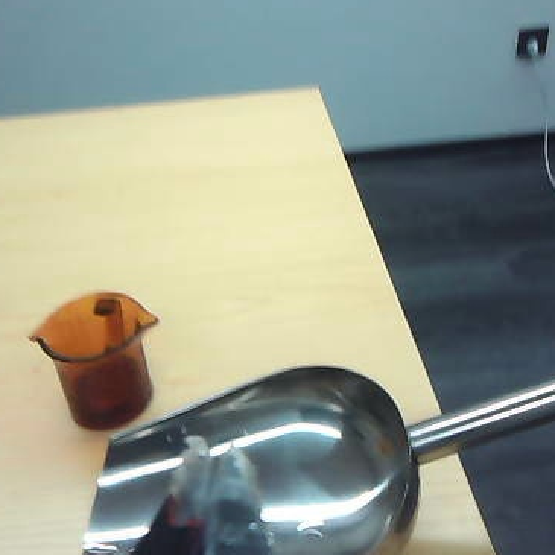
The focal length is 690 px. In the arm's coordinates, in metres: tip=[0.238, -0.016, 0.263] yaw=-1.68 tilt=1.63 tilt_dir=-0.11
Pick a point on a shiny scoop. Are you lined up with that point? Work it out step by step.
Shiny scoop: pixel (288, 461)
Going straight down, the gripper lands: below the picture
Error right in the picture ≈ -0.009 m
Error up in the picture ≈ 0.182 m
Picture right, in the arm's axes = (cos(yaw), sin(yaw)) = (cos(-1.68), sin(-1.68)) = (-0.109, -0.994)
Picture up, in the arm's axes = (-sin(yaw), cos(yaw)) = (0.994, -0.109)
Move = error right × picture right + error up × picture up = -0.009 × (-0.109, -0.994) + 0.182 × (0.994, -0.109) = (0.182, -0.011) m
Goal = tip + move = (0.238, -0.016) + (0.182, -0.011) = (0.420, -0.027) m
Distance to move = √(0.182² + (-0.011)²) = 0.182 m
Lined up (within 0.02 m)? 0.182 ≥ 0.02, so no
